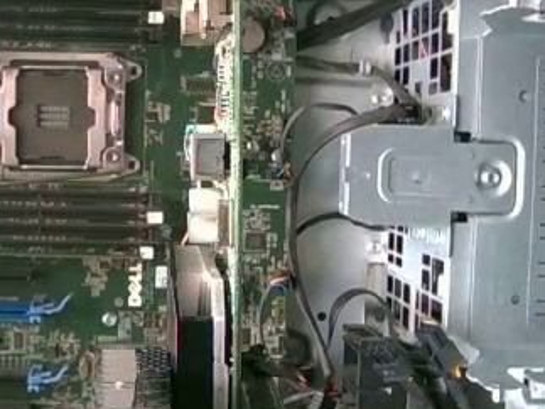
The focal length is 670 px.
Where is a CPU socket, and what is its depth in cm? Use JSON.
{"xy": [53, 109], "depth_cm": 39.2}
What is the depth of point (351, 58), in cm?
41.8
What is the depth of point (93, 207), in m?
0.394
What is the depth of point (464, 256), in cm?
32.5
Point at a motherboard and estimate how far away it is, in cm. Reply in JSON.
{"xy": [24, 144], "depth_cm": 39.2}
